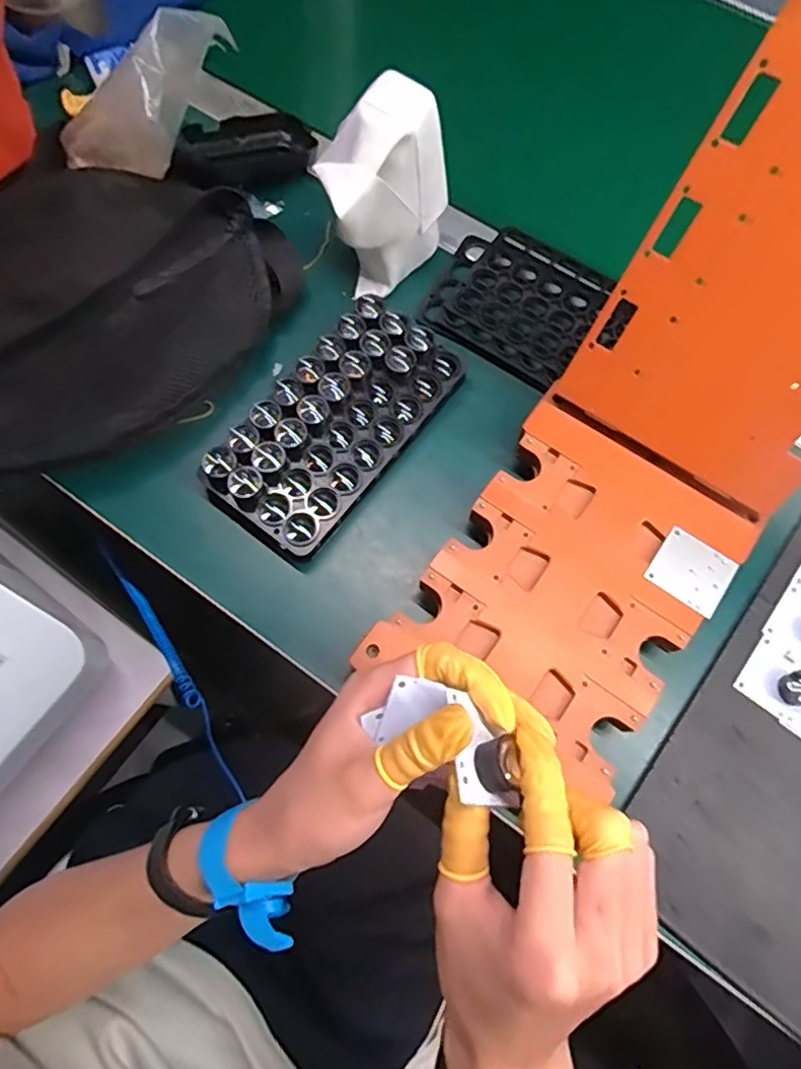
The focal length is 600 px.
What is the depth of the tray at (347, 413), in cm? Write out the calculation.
Endpoints: (416, 322), (239, 525)
True size ~ 19.6 cm
Size in the image = sqrt((416 - 239)**2 + (525 - 322)**2) = 269 px
Distance = focal length * true size / size in the image = 600 * 19.6 / 269 = 43.7 cm
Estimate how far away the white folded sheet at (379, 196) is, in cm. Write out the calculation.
Endpoints: (385, 70), (385, 297)
True size ~ 17.0 cm
Size in the image = 297 - 70 = 227 px
Distance = focal length * true size / size in the image = 600 * 17.0 / 227 = 44.9 cm
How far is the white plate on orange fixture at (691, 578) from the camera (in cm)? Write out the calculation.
Endpoints: (657, 551), (724, 594)
True size ~ 5.2 cm
Size in the image = sqrt((724 - 657)**2 + (594 - 551)**2) = 80 px
Distance = focal length * true size / size in the image = 600 * 5.2 / 80 = 39.0 cm
